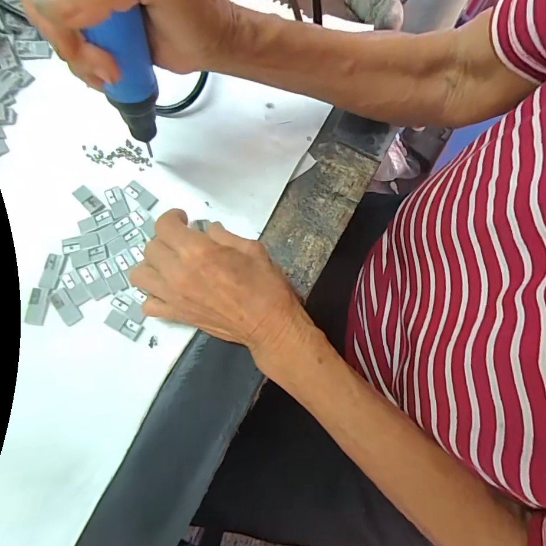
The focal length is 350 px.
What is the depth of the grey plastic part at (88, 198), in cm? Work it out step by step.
Edge pixels: (77, 188), (100, 211)
Real span ≈ 2.7 cm
Apparent span = √((100 − 77)² + (211 − 188)²) = 33 px
Depth = focal length × real span / apparent span = 350 × 2.7 / 33 = 28.6 cm
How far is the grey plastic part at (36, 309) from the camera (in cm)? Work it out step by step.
Edge pixels: (42, 288), (32, 325)
Real span ≈ 2.9 cm
Apparent span = √((42 − 32)² + (325 − 288)²) = 38 px
Depth = focal length × real span / apparent span = 350 × 2.9 / 38 = 26.7 cm
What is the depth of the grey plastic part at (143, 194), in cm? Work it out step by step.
Edge pixels: (128, 184), (153, 206)
Real span ≈ 2.8 cm
Apparent span = √((153 − 128)² + (206 − 184)²) = 33 px
Depth = focal length × real span / apparent span = 350 × 2.8 / 33 = 29.7 cm
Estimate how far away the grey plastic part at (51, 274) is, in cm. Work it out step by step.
Edge pixels: (57, 254), (46, 289)
Real span ≈ 2.8 cm
Apparent span = √((57 − 46)² + (289 − 254)²) = 37 px
Depth = focal length × real span / apparent span = 350 × 2.8 / 37 = 26.5 cm
